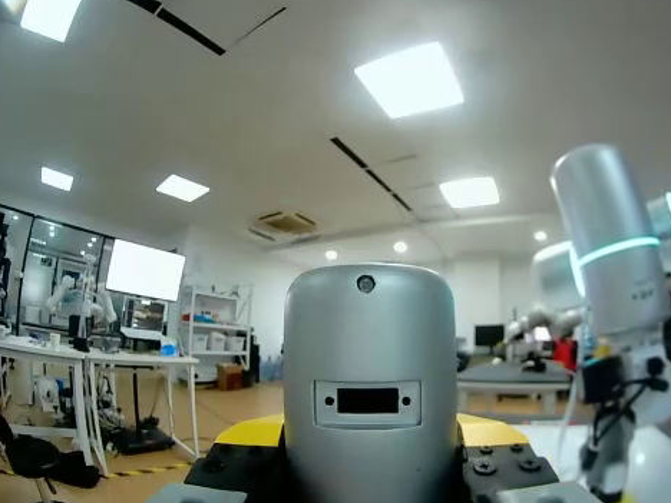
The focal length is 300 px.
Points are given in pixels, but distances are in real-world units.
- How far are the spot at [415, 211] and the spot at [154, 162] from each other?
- approximately 335 cm
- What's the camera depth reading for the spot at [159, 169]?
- approximately 310 cm
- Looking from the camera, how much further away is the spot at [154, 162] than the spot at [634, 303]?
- approximately 280 cm
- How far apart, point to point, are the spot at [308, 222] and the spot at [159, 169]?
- approximately 234 cm
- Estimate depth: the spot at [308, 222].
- approximately 460 cm
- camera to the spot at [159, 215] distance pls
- approximately 435 cm
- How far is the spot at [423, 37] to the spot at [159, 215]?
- approximately 446 cm
